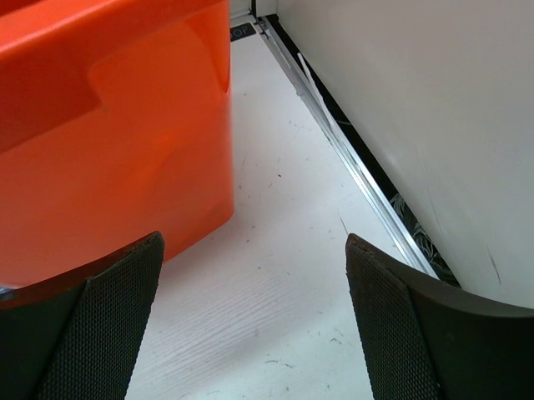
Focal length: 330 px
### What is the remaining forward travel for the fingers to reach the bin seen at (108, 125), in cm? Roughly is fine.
6cm.

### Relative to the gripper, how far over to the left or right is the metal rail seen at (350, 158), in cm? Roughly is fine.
Right by 14cm.

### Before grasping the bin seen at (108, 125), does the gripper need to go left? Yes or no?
Yes.

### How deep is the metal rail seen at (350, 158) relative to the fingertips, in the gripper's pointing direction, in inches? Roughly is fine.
12in.

